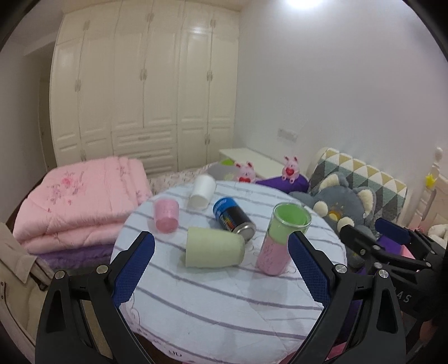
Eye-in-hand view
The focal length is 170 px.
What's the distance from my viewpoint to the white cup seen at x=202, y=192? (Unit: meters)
0.465 meters.
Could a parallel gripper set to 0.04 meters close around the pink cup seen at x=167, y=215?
No.
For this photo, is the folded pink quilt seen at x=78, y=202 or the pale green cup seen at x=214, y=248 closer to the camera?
The pale green cup.
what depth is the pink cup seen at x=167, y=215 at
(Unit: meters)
0.367 meters.
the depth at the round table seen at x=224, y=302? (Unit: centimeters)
23.4 centimeters.
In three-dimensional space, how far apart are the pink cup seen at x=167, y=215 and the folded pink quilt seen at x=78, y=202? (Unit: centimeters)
71.0 centimeters.
